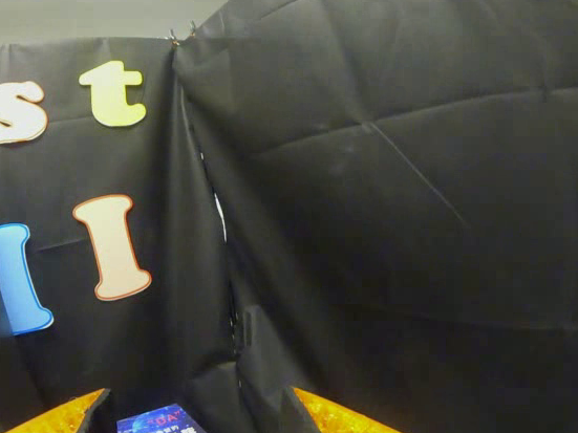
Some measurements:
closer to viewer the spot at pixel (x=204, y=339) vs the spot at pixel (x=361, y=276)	the spot at pixel (x=361, y=276)
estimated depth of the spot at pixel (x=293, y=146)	706 millimeters
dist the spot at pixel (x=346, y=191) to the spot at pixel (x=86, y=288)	687 millimeters
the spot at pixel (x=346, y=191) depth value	626 millimeters
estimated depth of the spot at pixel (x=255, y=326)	897 millimeters
